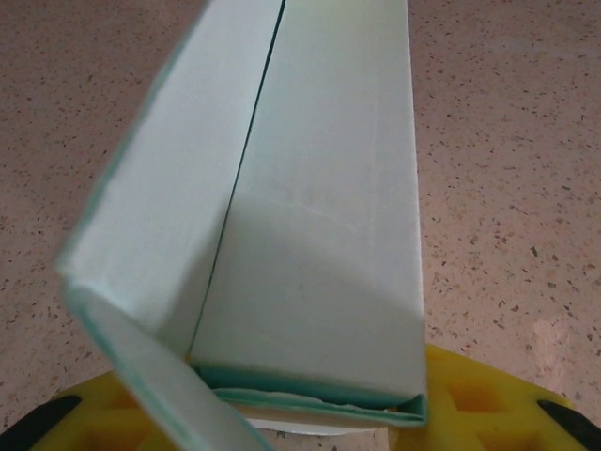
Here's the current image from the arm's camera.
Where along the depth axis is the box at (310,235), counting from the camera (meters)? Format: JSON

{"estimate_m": 0.074}

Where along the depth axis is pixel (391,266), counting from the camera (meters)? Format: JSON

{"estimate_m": 0.071}

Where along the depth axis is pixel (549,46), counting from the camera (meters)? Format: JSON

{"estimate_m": 0.268}

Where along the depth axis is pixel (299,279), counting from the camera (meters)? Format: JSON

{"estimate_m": 0.070}

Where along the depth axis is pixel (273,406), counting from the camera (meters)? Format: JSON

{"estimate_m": 0.061}

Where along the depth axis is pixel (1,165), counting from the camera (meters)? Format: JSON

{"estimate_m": 0.241}

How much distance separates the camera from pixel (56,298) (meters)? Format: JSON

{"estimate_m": 0.184}

